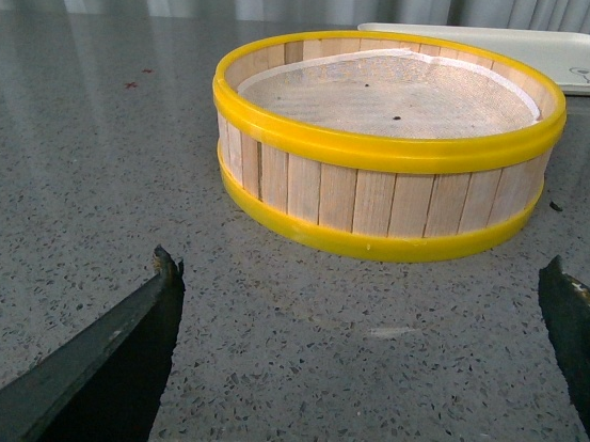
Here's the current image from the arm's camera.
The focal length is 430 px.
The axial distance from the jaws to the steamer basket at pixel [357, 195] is 3.8 inches.
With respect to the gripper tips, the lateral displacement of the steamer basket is 0.4 inches right.
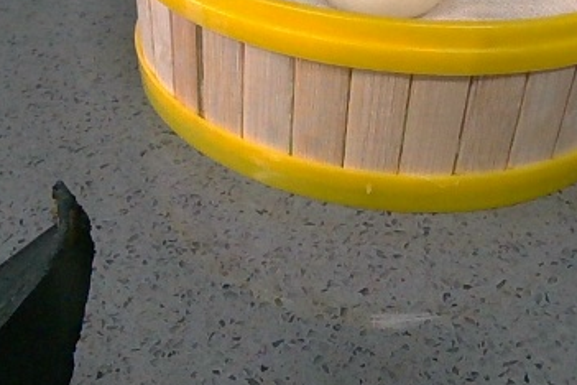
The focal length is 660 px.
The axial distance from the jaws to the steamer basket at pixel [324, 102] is 3.7 inches.
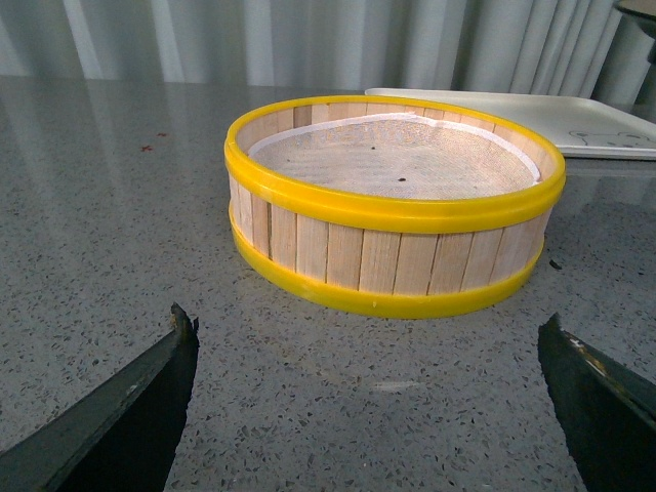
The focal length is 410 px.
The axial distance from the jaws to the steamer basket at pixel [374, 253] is 3.7 inches.
